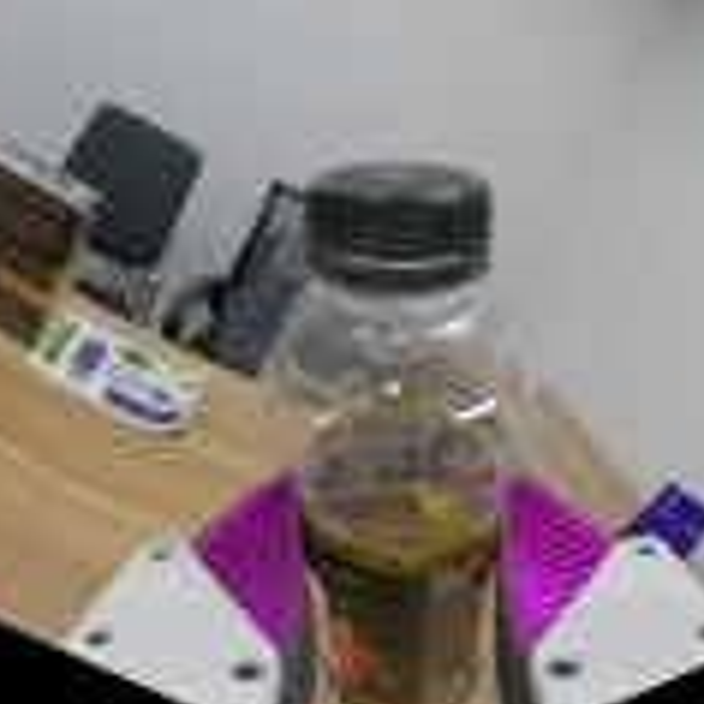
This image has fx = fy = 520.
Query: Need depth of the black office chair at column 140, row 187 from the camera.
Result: around 1.32 m
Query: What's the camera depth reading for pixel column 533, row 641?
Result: around 0.07 m
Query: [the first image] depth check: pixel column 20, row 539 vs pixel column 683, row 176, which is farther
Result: pixel column 683, row 176
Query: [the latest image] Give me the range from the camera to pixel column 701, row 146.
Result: around 1.37 m
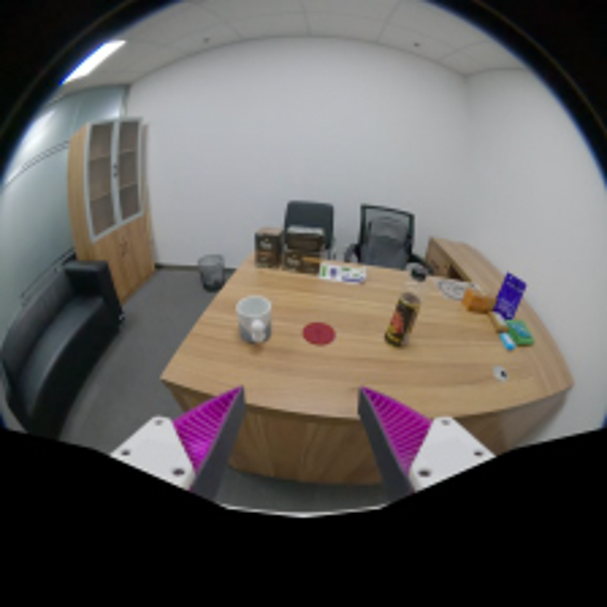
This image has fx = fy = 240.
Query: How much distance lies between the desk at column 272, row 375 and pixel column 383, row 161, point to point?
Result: around 1.95 m
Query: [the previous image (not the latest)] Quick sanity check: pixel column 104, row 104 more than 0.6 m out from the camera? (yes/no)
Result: yes
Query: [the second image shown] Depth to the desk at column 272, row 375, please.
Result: around 0.53 m
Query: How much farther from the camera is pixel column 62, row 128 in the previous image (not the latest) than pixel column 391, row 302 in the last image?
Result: 0.61 m
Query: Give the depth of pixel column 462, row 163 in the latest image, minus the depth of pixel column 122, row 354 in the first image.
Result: 0.94 m
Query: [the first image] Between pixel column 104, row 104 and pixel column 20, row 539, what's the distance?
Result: around 1.35 m
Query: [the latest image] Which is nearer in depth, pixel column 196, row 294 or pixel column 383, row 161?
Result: pixel column 383, row 161
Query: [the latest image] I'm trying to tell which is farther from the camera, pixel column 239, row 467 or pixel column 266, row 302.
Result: pixel column 239, row 467
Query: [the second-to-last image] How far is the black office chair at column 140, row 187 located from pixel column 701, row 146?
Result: around 1.79 m
